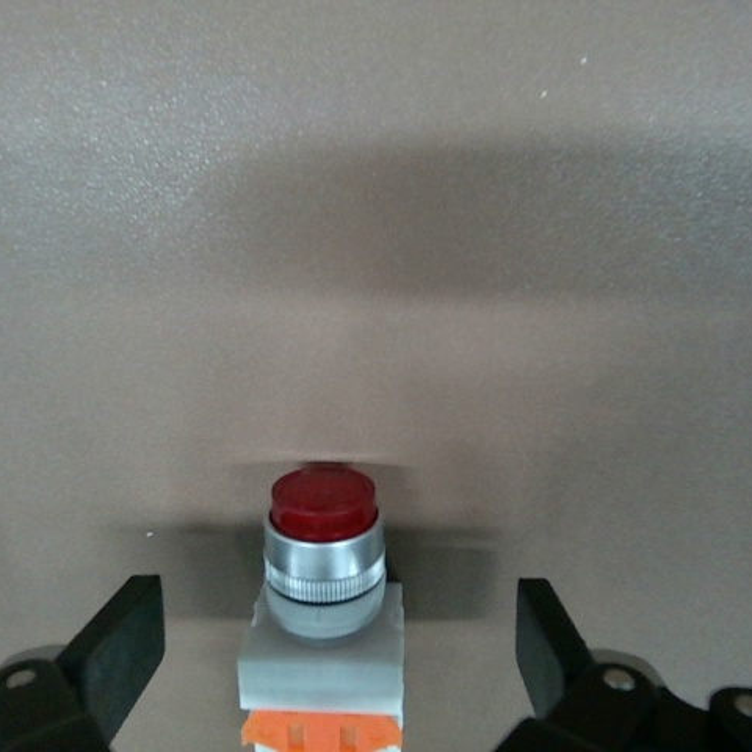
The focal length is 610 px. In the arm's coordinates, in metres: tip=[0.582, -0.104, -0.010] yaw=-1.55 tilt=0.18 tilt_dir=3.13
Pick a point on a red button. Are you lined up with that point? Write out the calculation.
Red button: pixel (323, 583)
Spot straight below the gripper: (339, 612)
Gap right in the picture: about 0.000 m
Gap up in the picture: about 0.028 m
Picture right, in the arm's axes = (cos(yaw), sin(yaw)) = (cos(-1.55), sin(-1.55)) = (0.021, -1.000)
Picture up, in the arm's axes = (-sin(yaw), cos(yaw)) = (1.000, 0.021)
Move = gap right * picture right + gap up * picture up = 0.000 * (0.021, -1.000) + 0.028 * (1.000, 0.021) = (0.028, 0.001) m
Goal = tip + move = (0.582, -0.104) + (0.028, 0.001) = (0.610, -0.103) m
Distance to move = sqrt(0.028^2 + 0.001^2) = 0.028 m
Lined up (within 0.02 m)? 0.028 >= 0.02, so no
